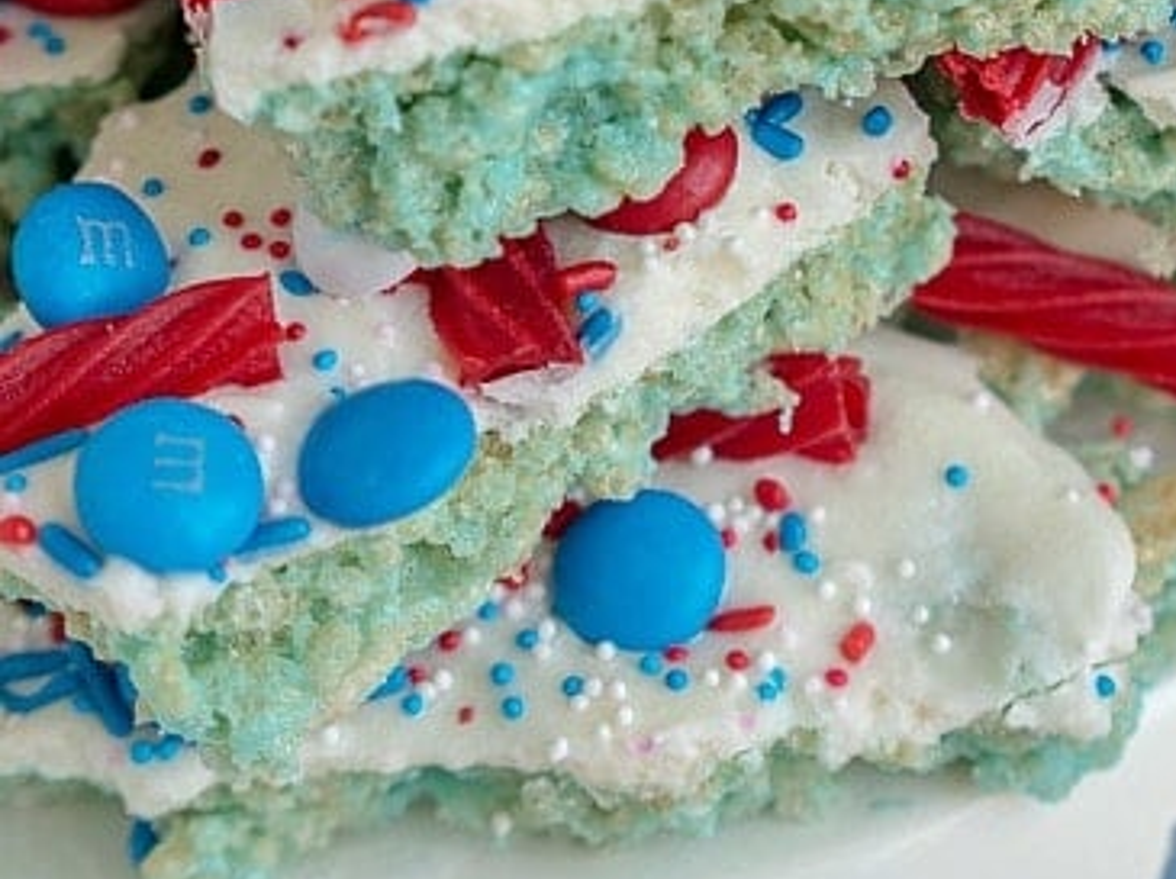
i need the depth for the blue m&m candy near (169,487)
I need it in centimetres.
35.7 centimetres
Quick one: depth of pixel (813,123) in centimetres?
38.3 centimetres
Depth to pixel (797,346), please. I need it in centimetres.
38.3 centimetres
